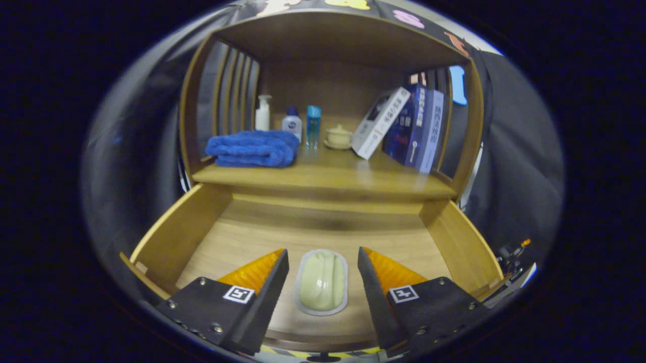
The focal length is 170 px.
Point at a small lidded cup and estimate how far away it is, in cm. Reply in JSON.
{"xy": [338, 136], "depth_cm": 44.9}
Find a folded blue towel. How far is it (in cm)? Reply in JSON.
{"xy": [253, 147], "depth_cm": 27.3}
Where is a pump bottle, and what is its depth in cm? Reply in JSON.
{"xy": [262, 114], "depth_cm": 43.1}
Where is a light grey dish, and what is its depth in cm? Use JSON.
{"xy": [322, 281], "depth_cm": 20.5}
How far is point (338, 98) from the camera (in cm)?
48.1
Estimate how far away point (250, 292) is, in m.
0.067
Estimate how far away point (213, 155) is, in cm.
26.9
